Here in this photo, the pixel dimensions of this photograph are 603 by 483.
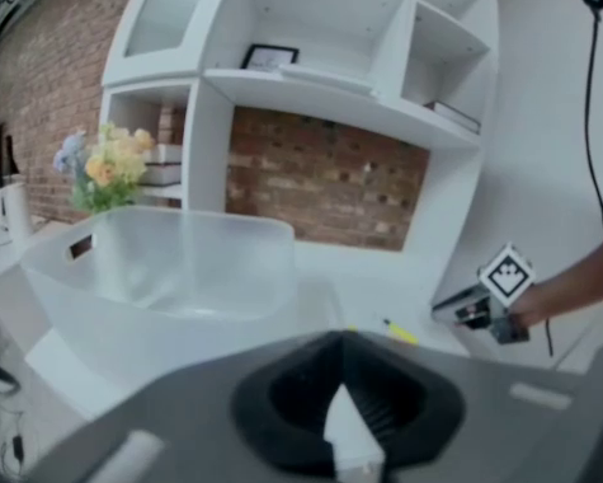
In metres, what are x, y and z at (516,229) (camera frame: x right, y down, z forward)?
(0.772, -0.041, 0.432)

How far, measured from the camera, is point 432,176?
557 millimetres

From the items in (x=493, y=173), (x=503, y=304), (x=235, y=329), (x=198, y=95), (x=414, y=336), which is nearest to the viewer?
(x=235, y=329)

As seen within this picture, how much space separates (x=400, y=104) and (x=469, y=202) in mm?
328

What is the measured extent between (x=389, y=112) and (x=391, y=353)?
467mm

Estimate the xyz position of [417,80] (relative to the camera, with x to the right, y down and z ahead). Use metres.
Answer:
(0.378, -0.572, 0.468)

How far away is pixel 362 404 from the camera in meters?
0.08

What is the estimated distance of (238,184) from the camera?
693 mm

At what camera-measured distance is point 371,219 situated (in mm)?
735

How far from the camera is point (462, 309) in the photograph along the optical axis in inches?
9.57

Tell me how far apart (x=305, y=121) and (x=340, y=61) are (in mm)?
233

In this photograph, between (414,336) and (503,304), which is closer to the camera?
(503,304)

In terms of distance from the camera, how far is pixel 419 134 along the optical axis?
42.7 centimetres

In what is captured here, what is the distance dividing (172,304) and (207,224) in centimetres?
23.4

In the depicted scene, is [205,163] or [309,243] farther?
[309,243]

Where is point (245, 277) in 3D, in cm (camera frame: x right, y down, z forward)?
(-11.5, 7.4, 39.3)

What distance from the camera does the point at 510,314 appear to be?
0.17 meters

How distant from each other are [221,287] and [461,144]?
2.314 ft

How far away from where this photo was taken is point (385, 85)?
0.33 metres

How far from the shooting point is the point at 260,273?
15.16 inches

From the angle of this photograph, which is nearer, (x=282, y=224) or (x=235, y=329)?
(x=235, y=329)

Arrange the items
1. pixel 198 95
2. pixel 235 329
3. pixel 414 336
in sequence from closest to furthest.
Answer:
pixel 235 329
pixel 198 95
pixel 414 336

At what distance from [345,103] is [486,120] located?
38.9 cm
